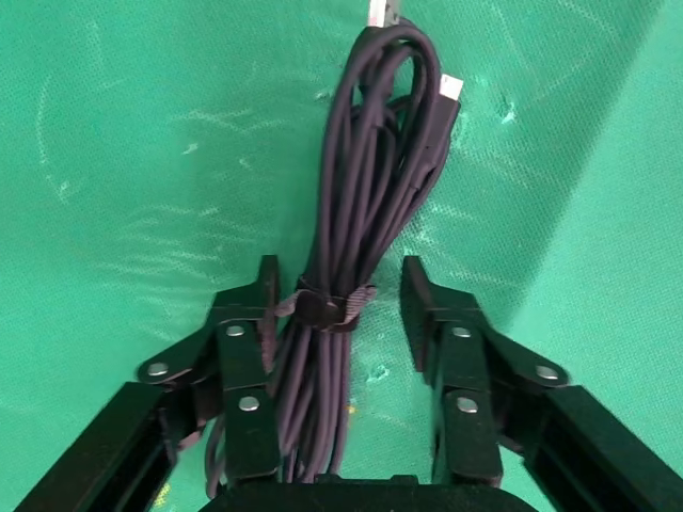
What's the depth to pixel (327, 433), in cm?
16.6 cm

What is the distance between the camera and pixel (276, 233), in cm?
16.6 cm

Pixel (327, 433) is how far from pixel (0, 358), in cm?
12.8 cm

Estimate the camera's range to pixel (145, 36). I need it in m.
0.150 m

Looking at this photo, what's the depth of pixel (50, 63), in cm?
14.9 cm

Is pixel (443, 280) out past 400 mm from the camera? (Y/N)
N

